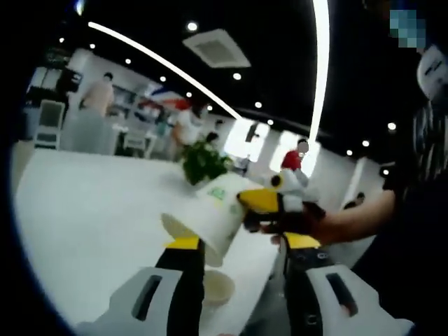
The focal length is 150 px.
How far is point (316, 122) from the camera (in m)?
3.264
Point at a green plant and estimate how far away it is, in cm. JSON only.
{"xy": [203, 161], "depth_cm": 79.1}
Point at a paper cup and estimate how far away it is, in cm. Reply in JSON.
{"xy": [212, 216], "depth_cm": 11.2}
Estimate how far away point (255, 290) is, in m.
0.319
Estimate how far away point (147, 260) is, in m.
0.276
